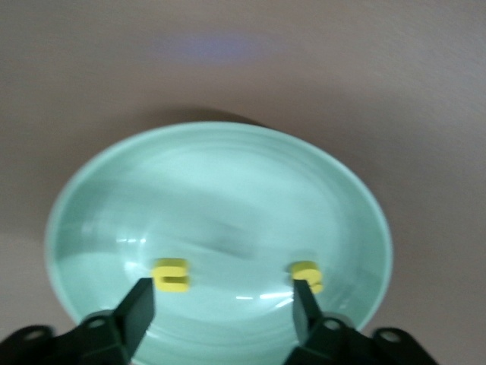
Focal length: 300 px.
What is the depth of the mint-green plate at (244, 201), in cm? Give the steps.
Real size ≈ 18.8 cm
Edges: (46, 243), (390, 243)
Size in the image = 390 - 46 = 344 px
Distance = focal length · real size / size in the image = 300 · 18.8 / 344 = 16.4 cm
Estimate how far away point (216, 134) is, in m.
0.145
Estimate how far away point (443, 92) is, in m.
0.153
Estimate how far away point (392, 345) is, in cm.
9.6
